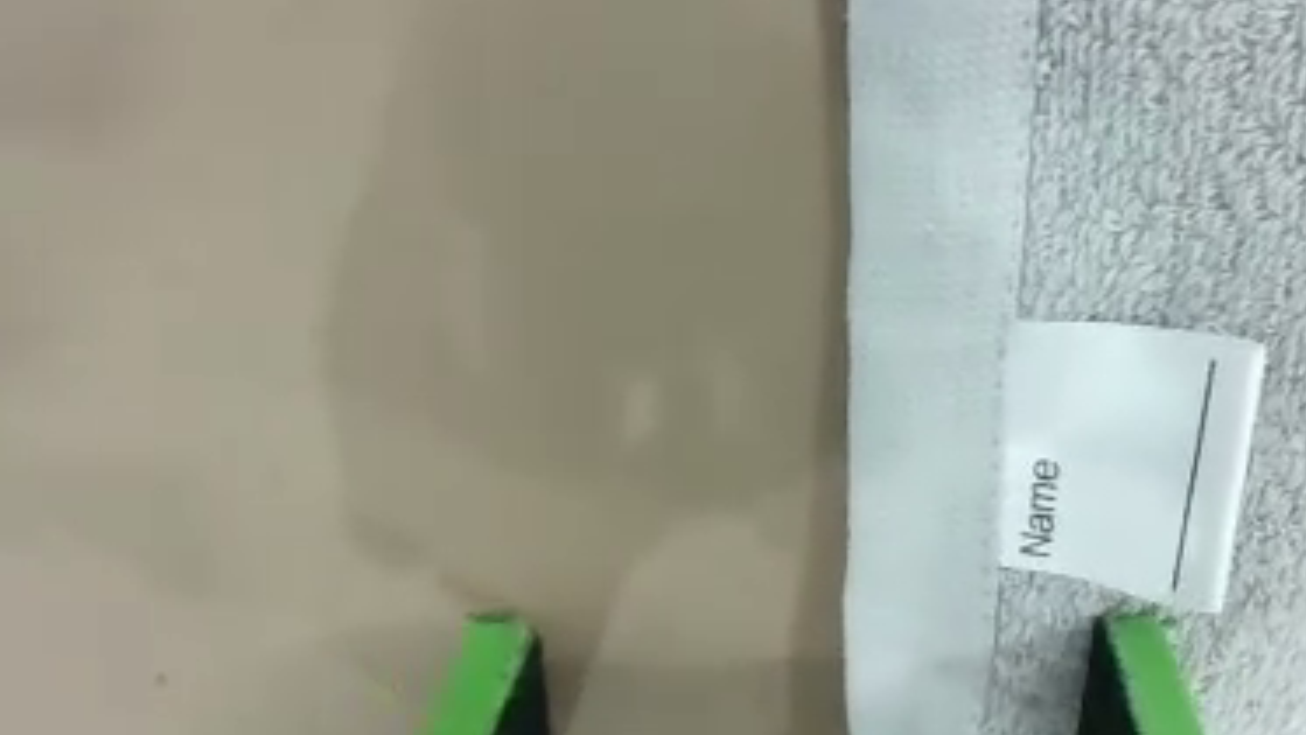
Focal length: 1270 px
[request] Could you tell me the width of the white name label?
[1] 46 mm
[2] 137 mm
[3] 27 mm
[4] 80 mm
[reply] 3
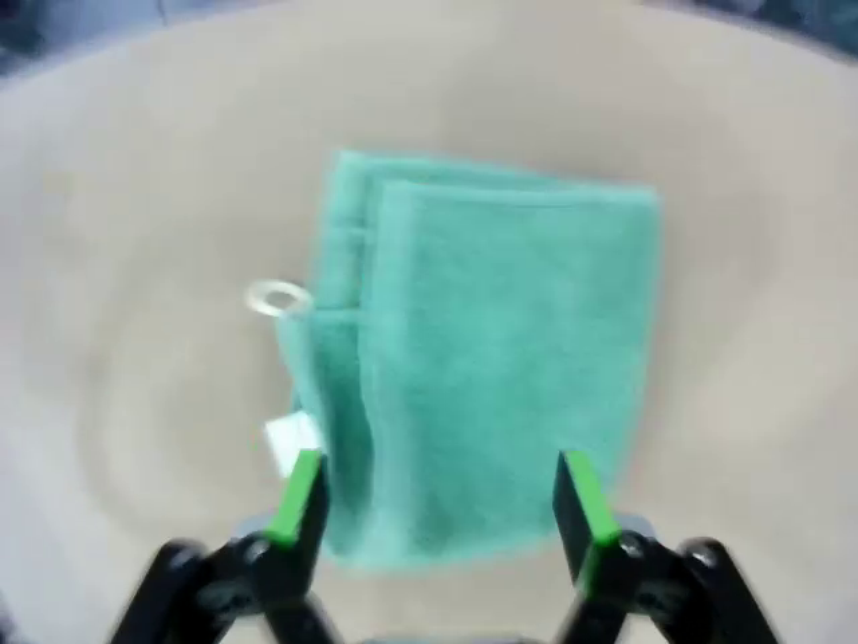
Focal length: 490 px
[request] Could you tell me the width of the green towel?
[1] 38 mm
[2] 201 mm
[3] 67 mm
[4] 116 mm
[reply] 2
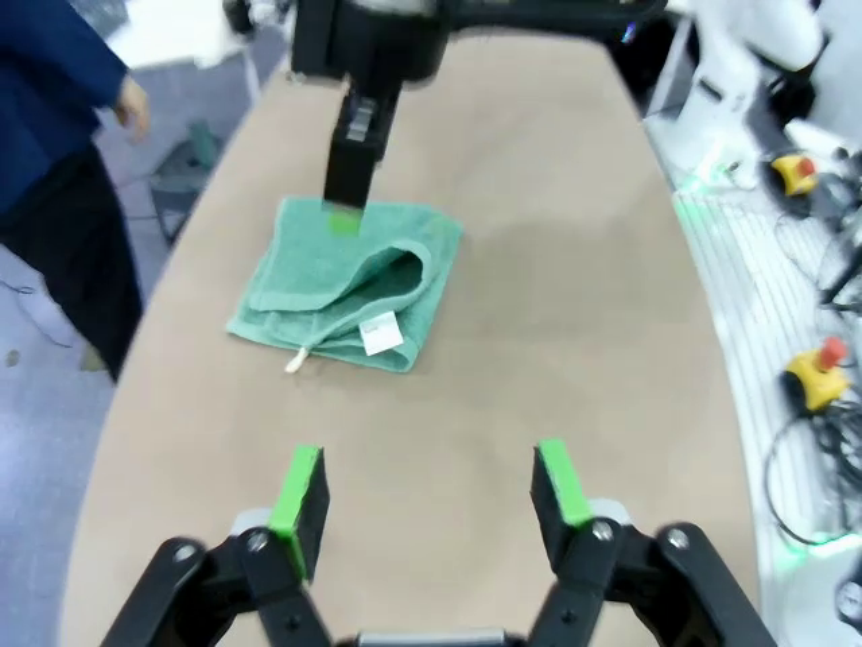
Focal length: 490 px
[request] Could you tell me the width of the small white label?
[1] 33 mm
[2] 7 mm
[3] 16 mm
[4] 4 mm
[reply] 1
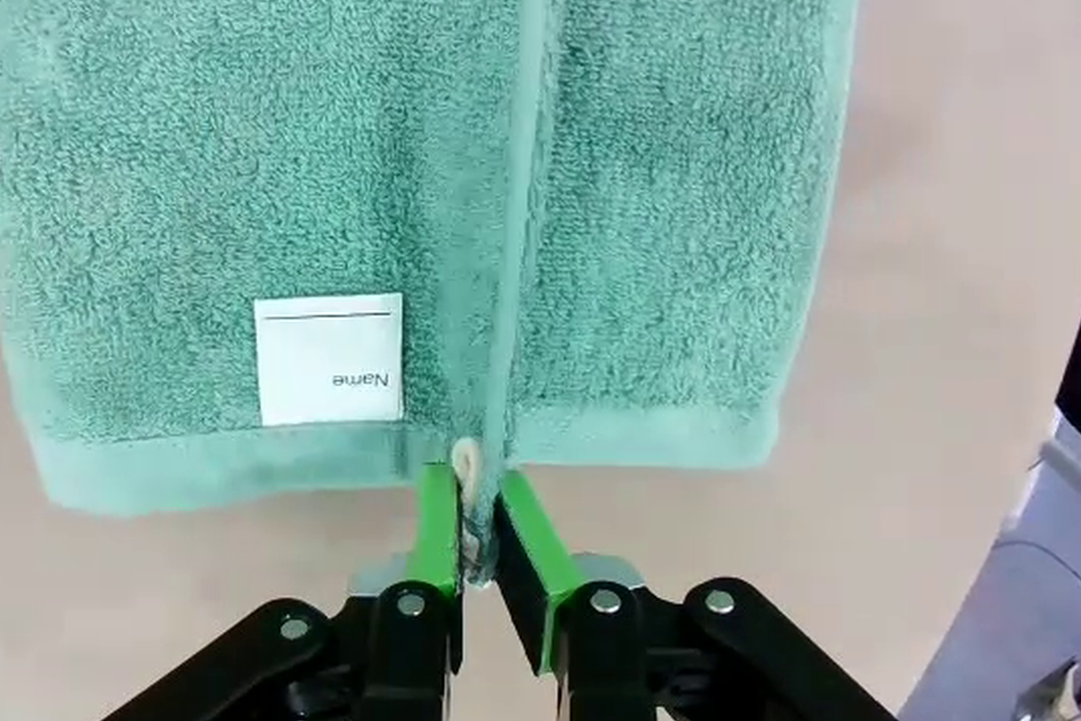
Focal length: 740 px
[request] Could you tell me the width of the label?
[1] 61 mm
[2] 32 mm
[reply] 2
